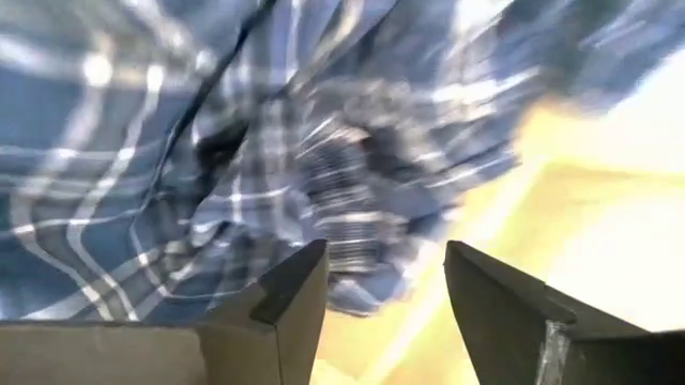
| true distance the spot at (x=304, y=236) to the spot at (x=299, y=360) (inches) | 5 |
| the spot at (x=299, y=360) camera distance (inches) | 3 |
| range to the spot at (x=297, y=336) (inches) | 3 |
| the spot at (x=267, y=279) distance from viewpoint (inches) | 3 |
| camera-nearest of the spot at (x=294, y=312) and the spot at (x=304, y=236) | spot at (x=294, y=312) |
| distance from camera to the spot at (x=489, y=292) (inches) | 3 |
